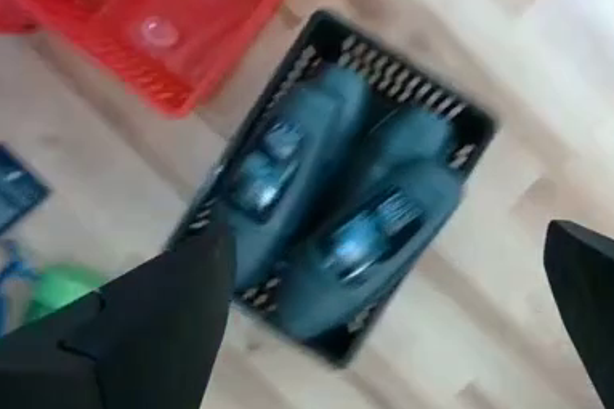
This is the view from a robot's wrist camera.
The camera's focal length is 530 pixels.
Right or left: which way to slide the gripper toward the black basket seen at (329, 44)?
My answer: left.
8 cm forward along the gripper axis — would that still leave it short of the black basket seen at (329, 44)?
Yes
